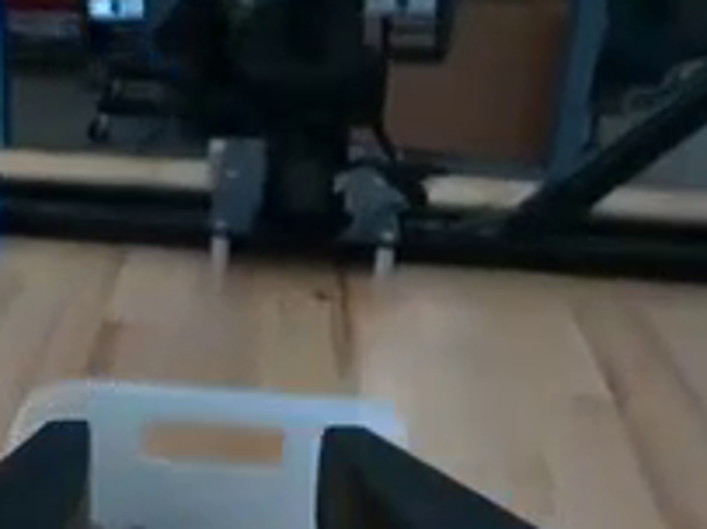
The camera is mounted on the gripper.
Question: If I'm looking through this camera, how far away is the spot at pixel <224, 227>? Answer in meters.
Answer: Approximately 0.747 m

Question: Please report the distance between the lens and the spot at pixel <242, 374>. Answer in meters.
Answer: Approximately 0.612 m

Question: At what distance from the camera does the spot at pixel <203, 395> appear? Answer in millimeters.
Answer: Approximately 421 mm

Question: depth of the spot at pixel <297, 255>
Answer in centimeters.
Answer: Approximately 77.4 cm

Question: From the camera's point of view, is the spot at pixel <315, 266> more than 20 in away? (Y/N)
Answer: Y

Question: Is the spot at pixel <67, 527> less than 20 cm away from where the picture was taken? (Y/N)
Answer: Y

